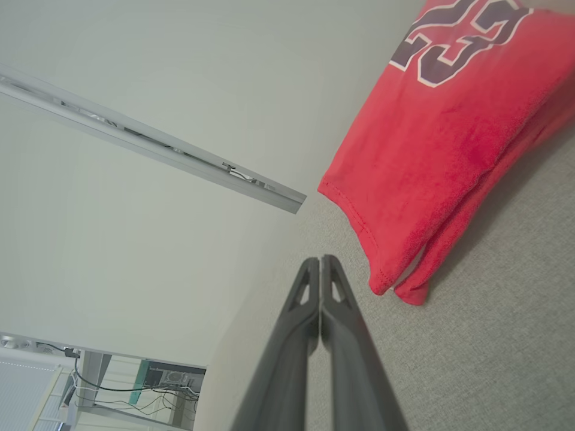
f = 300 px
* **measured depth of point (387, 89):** 25.9 cm
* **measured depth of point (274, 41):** 67.4 cm
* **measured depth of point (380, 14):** 64.0 cm
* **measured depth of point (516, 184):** 18.0 cm
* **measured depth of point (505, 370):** 14.3 cm
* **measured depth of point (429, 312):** 20.4 cm
